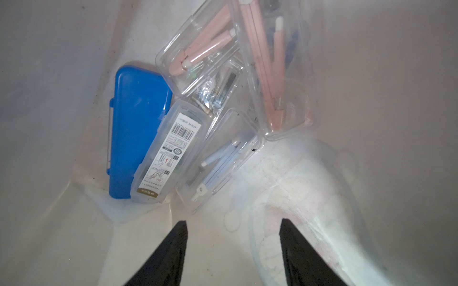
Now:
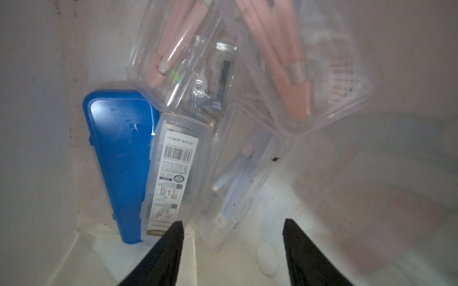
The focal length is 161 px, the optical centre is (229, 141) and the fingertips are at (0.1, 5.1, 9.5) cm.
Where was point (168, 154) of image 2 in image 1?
[175, 131]
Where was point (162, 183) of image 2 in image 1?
[163, 152]
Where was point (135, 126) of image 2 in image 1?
[150, 101]
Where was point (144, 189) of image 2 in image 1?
[145, 153]
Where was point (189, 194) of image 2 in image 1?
[181, 165]
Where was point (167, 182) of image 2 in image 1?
[167, 152]
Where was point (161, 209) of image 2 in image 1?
[155, 172]
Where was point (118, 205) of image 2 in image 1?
[117, 162]
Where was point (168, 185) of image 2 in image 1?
[167, 154]
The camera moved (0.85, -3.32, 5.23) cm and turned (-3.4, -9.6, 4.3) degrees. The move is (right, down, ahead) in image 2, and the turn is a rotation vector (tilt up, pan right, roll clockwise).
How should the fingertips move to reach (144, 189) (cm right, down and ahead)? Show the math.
Same point in image 1: (145, 153)
Lens distortion: small
Corrected for the turn = (145, 153) rotated by (3.4, 9.6, -4.3) degrees = (178, 148)
Shift in y = 148 − 189 = -41 px
Pixels from centre = 148 − 141 = 7 px
Depth = (focal length × move down − pixels from centre × move ahead) / shift = (161 × (-3.32) − 7 × 5.23) / (-41) = (-534.52 − 36.61) / (-41) = -571.13 / (-41) = 13.9 cm
Right of the camera ≈ -7.3 cm
Down from the camera ≈ 3.9 cm
Offset = (right, down, depth) − fingertips = (-7.3, 3.9, 13.9) − (0.1, 5.1, 9.5) = (-7.4, -1.2, 4.4) cm
Would the fingertips close on that exact spot? no
